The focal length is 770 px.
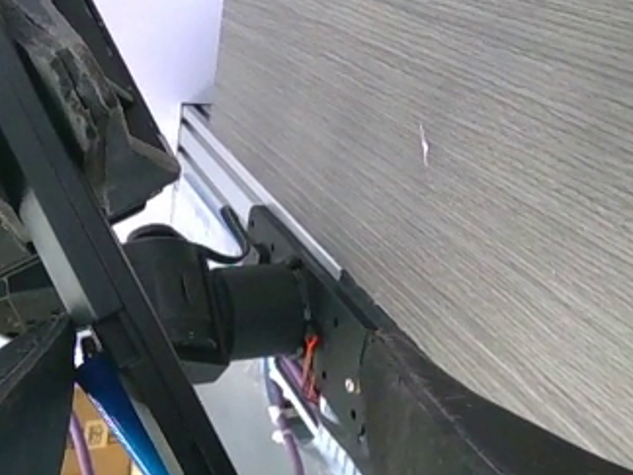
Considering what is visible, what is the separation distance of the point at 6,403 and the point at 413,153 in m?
0.332

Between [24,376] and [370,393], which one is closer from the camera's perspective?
[24,376]

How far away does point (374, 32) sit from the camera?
0.438 meters

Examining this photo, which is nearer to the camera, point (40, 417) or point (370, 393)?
point (40, 417)

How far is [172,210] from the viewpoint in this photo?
2.551 feet

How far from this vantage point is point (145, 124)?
197 mm

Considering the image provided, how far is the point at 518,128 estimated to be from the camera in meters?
0.339

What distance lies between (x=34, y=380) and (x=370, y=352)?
0.058m

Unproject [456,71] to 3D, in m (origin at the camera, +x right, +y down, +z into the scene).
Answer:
(0.066, -0.079, 0.375)

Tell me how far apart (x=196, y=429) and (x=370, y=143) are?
33.5cm

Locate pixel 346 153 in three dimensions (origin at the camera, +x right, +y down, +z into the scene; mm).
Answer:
(17, -51, 472)

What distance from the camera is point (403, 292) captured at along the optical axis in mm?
425

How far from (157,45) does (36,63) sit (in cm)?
59.3

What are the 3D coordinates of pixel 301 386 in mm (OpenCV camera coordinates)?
(-11, 103, 530)

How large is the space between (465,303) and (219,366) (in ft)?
0.518

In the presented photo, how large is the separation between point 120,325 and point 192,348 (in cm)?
31.7

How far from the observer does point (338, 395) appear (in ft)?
1.558

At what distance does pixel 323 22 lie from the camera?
1.604 ft

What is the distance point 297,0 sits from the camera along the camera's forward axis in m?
0.517

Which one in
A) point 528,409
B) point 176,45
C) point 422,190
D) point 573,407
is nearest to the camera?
point 573,407

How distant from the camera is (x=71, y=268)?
4.81 inches

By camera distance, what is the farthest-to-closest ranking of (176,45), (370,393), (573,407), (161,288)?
(176,45), (161,288), (573,407), (370,393)

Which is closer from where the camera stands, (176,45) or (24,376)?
(24,376)
